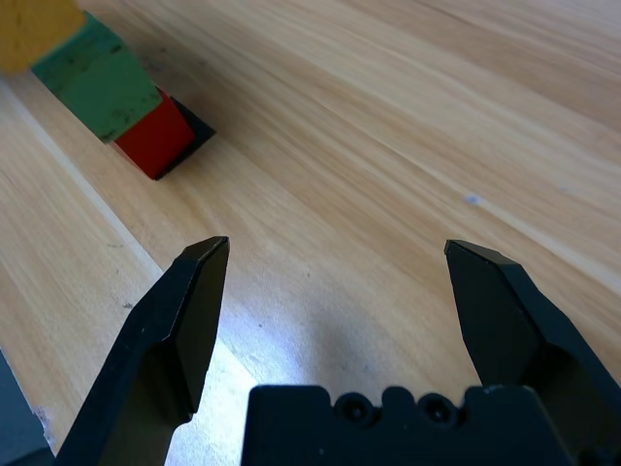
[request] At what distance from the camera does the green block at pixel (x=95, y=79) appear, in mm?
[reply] About 180 mm.
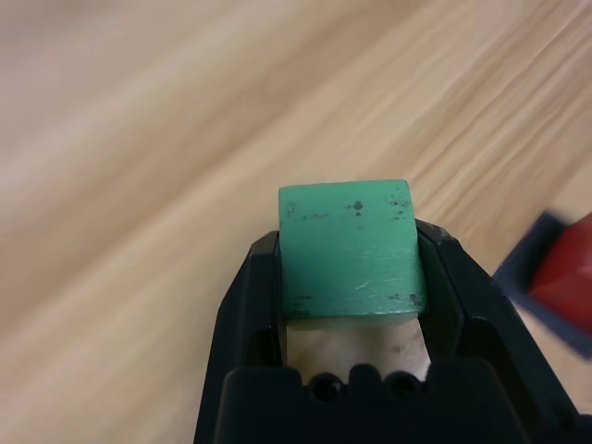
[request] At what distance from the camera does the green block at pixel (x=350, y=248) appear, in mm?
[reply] About 113 mm.
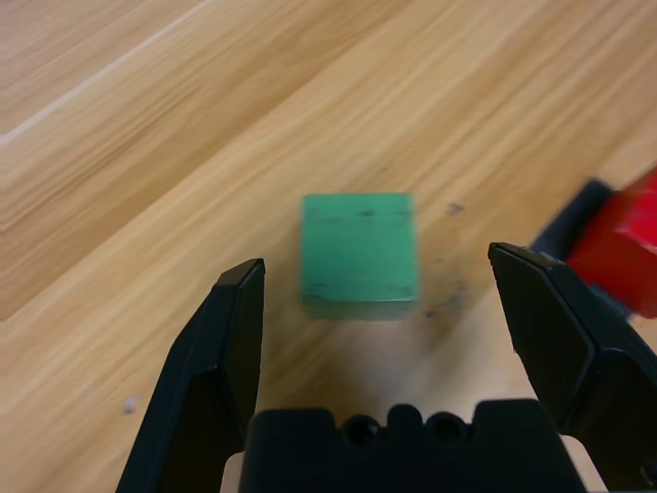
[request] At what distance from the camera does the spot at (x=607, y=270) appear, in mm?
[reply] About 164 mm.
